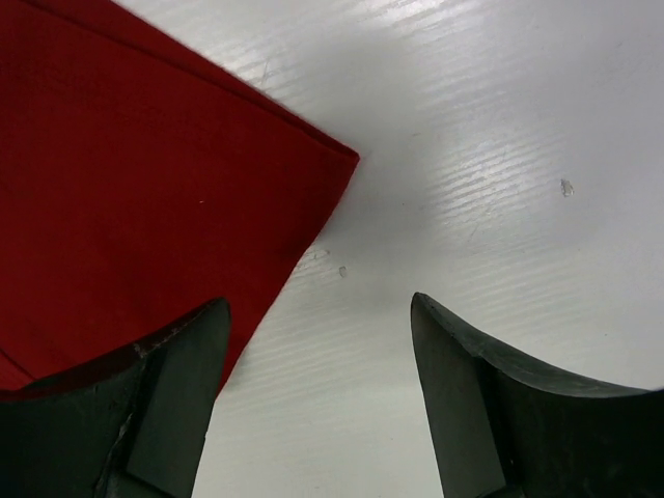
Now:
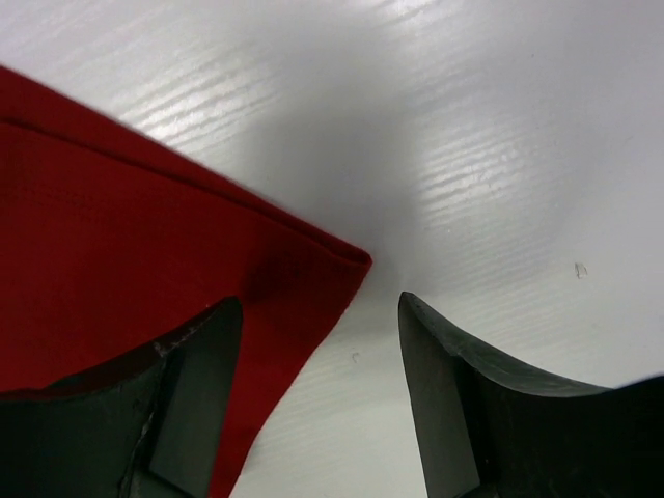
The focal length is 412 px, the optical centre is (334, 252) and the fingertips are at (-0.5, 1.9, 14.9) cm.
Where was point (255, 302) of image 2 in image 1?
[248, 200]
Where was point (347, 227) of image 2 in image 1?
[337, 123]
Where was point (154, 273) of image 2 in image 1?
[153, 165]
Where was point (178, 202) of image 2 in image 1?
[178, 91]
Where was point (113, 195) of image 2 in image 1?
[117, 81]
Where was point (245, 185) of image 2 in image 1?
[242, 76]
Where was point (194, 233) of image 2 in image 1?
[192, 124]
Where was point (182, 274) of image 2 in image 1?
[179, 168]
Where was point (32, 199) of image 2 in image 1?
[43, 83]
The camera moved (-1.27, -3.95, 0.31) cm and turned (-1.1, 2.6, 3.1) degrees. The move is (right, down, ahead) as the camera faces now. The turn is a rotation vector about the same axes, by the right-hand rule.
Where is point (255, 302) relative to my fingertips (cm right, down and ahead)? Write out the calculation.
Same point in image 1: (248, 200)
Lens distortion: small
With the camera's turn undone = (248, 200) rotated by (1.1, -2.6, -3.1) degrees = (225, 197)
Parallax in y = 197 - 302 = -105 px
Pixels from centre = 197 - 252 = -55 px
Depth = (focal length * move down - pixels from centre * move ahead) / parallax = (412 * (-3.95) - (-55) * 0.31) / (-105) = (-1627.4 - (-17.05)) / (-105) = -1610.35 / (-105) = 15.3 cm
Right of the camera = (x - centre x) * depth / focal length = (255 - 334) * 15.3 / 412 = -2.9 cm
Down from the camera = (y - centre y) * depth / focal length = (302 - 252) * 15.3 / 412 = 1.9 cm
Offset = (right, down, depth) - fingertips = (-2.9, 1.9, 15.3) - (-0.5, 1.9, 14.9) = (-2.4, 0.0, 0.4) cm
Between the fingers? maybe
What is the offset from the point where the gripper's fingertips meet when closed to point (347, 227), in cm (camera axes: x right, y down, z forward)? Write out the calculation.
Same point in image 1: (337, 123)
Lens distortion: small
With the camera's turn undone = (337, 123) rotated by (1.1, -2.6, -3.1) degrees = (311, 115)
Parallax in y = 115 - 227 = -112 px
Pixels from centre = 115 - 252 = -137 px
Depth = (focal length * move down - pixels from centre * move ahead) / parallax = (412 * (-3.95) - (-137) * 0.31) / (-112) = (-1627.4 - (-42.47)) / (-112) = -1584.93 / (-112) = 14.2 cm
Right of the camera = (x - centre x) * depth / focal length = (347 - 334) * 14.2 / 412 = 0.4 cm
Down from the camera = (y - centre y) * depth / focal length = (227 - 252) * 14.2 / 412 = -0.9 cm
Offset = (right, down, depth) - fingertips = (0.4, -0.9, 14.2) - (-0.5, 1.9, 14.9) = (0.9, -2.8, -0.7) cm
Between the fingers? no
